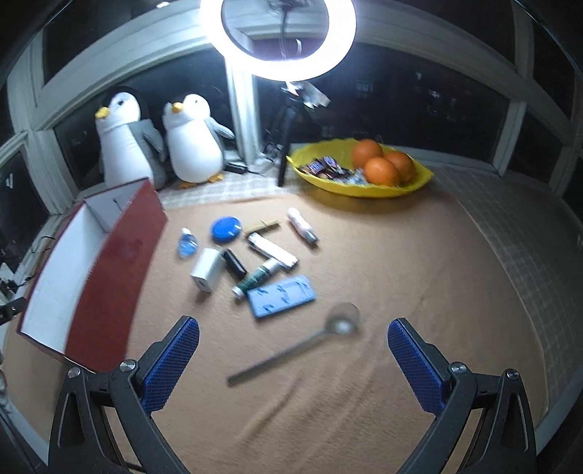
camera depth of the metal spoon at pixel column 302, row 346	24 cm.
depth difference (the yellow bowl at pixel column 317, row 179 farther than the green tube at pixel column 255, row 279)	8 cm.
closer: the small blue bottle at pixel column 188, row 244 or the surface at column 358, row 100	The small blue bottle at pixel column 188, row 244.
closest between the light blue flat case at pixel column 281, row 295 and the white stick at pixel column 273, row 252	The light blue flat case.
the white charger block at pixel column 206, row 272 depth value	27 cm.
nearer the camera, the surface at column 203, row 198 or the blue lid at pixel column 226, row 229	The blue lid at pixel column 226, row 229.
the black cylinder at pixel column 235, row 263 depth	30 cm.
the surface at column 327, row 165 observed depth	42 cm.
